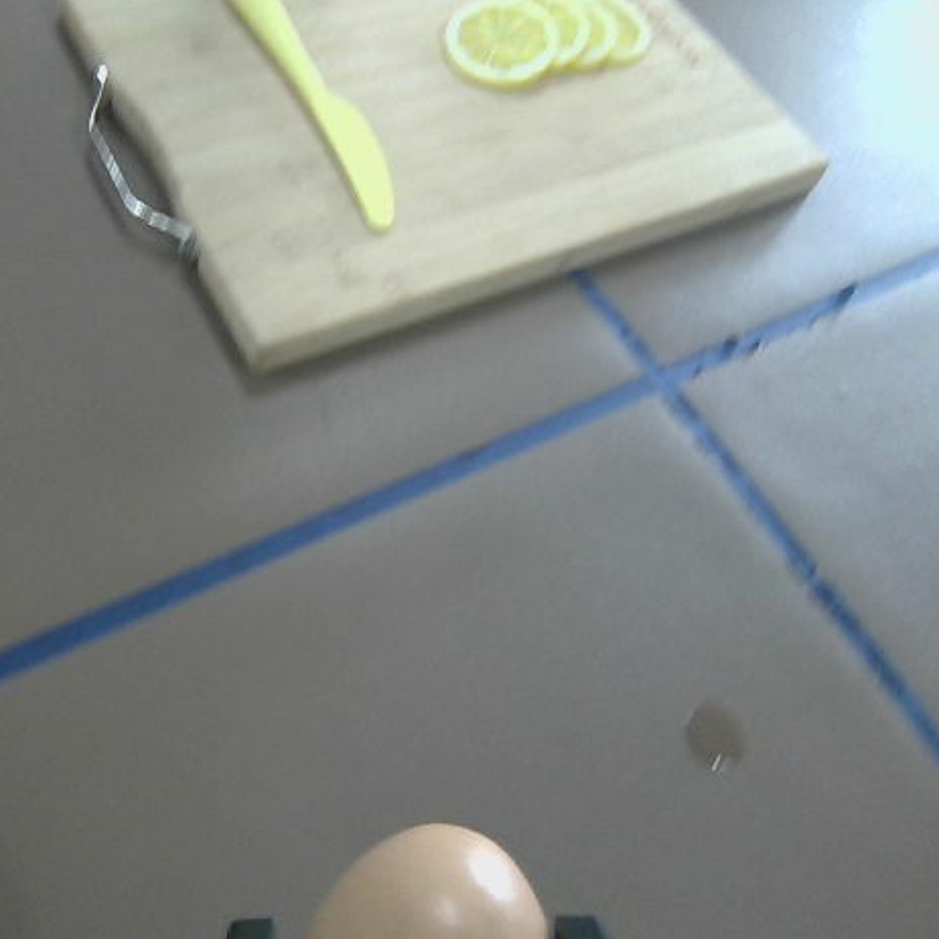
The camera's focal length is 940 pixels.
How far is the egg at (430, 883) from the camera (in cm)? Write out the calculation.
Actual span ≈ 3.1 cm
Edge pixels: (335, 883), (528, 883)
Span in the image = 528 - 335 = 193 px
Distance = focal length × actual span / span in the image = 940 × 3.1 / 193 = 15.1 cm
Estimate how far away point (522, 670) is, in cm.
32.5
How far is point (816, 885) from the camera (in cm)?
30.5
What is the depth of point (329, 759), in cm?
30.0
